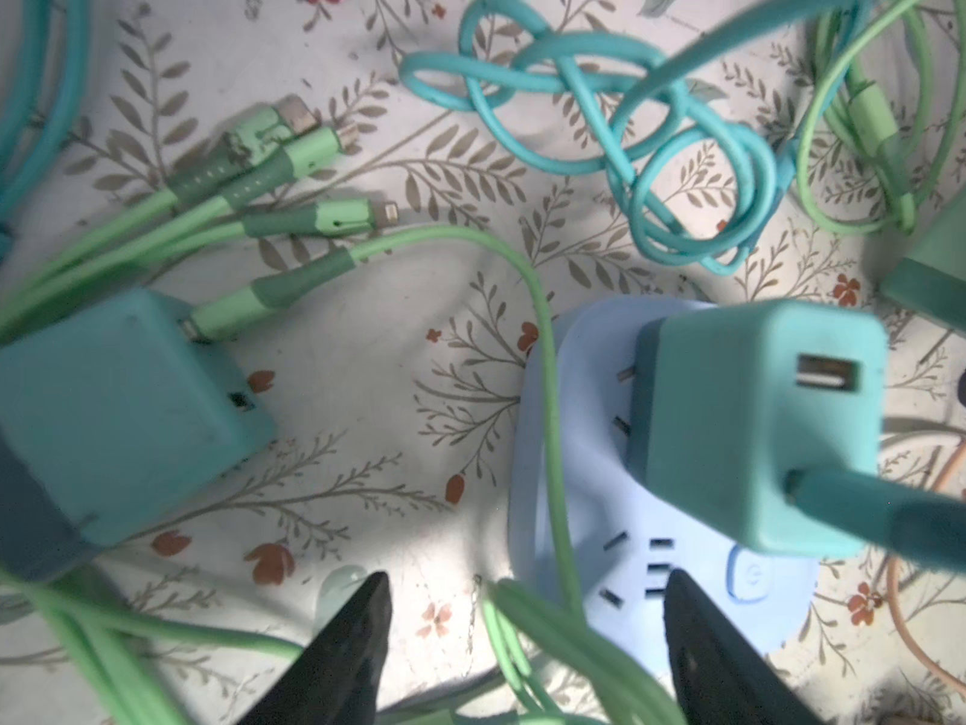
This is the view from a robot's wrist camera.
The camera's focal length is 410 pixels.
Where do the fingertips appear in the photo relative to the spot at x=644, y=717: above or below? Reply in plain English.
The fingertips appear above the spot at x=644, y=717 in the photo.

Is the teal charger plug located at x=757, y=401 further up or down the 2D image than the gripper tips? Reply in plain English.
The teal charger plug located at x=757, y=401 is further up in the 2D image.

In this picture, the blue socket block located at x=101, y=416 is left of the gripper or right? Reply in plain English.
Left, no doubt.

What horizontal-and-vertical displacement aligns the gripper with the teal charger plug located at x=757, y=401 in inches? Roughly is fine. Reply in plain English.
The offset is 2 inches right and 2 inches up.

